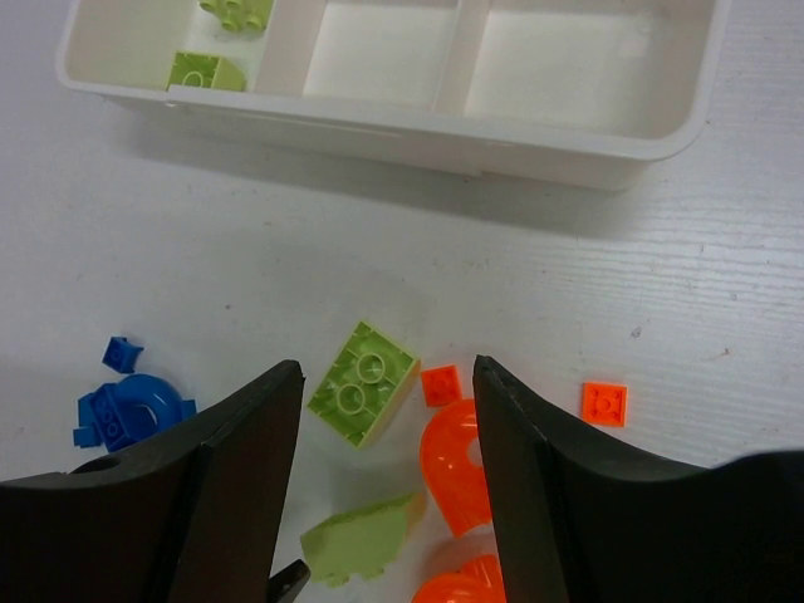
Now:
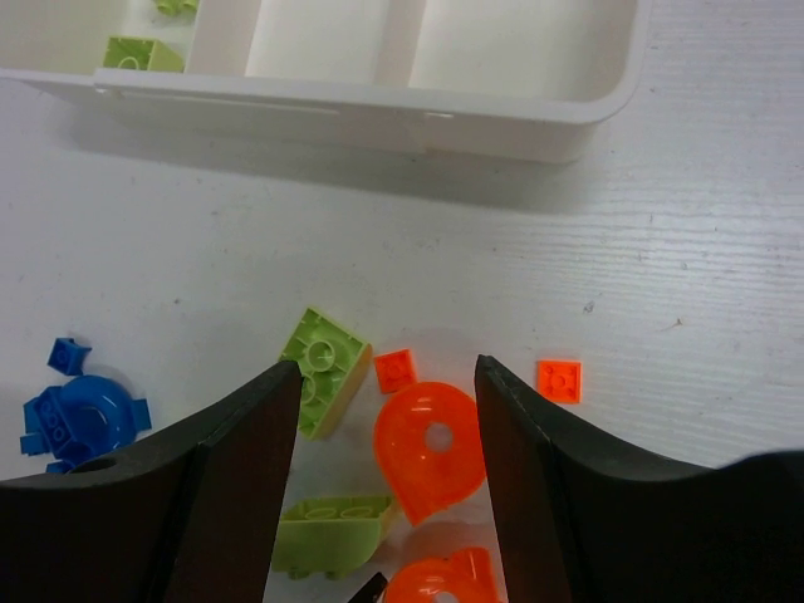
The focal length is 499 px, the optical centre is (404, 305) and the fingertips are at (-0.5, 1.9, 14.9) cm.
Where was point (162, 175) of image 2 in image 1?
[219, 184]
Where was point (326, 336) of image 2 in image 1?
[377, 349]
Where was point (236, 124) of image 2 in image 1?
[295, 140]
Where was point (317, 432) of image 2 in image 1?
[365, 442]
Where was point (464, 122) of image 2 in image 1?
[521, 151]
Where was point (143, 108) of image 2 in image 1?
[207, 121]
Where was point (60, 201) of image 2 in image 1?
[120, 205]
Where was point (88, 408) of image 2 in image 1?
[140, 406]
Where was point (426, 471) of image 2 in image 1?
[469, 485]
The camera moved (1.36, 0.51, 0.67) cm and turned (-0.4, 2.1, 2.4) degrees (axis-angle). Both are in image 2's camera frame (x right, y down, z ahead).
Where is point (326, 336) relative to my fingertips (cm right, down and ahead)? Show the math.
In image 1: (377, 349)
Lens distortion: small
Corrected for the turn = (377, 349) rotated by (0.4, -2.1, -2.4) degrees = (360, 347)
Parallax in x = 360 - 326 = 34 px
Pixels from centre = 360 - 404 = -44 px
Depth = (focal length · move right - pixels from centre · move ahead) / parallax = (499 · 1.36 - (-44) · 0.67) / 34 = (678.64 - (-29.48)) / 34 = 708.12 / 34 = 20.8 cm
Right of the camera = (x - centre x) · depth / focal length = (326 - 404) · 20.8 / 499 = -3.3 cm
Down from the camera = (y - centre y) · depth / focal length = (336 - 305) · 20.8 / 499 = 1.3 cm
Offset = (right, down, depth) - fingertips = (-3.3, 1.3, 20.8) - (-0.5, 1.9, 14.9) = (-2.8, -0.6, 5.9) cm
Is that point where the fingertips would close? no
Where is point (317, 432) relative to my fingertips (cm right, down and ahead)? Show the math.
In image 1: (365, 442)
Lens distortion: small
Corrected for the turn = (365, 442) rotated by (0.4, -2.1, -2.4) degrees = (352, 441)
Parallax in x = 352 - 317 = 35 px
Pixels from centre = 352 - 404 = -52 px
Depth = (focal length · move right - pixels from centre · move ahead) / parallax = (499 · 1.36 - (-52) · 0.67) / 35 = (678.64 - (-34.84)) / 35 = 713.48 / 35 = 20.4 cm
Right of the camera = (x - centre x) · depth / focal length = (317 - 404) · 20.4 / 499 = -3.6 cm
Down from the camera = (y - centre y) · depth / focal length = (432 - 305) · 20.4 / 499 = 5.2 cm
Offset = (right, down, depth) - fingertips = (-3.6, 5.2, 20.4) - (-0.5, 1.9, 14.9) = (-3.1, 3.3, 5.5) cm
Is that point where the fingertips would close? no
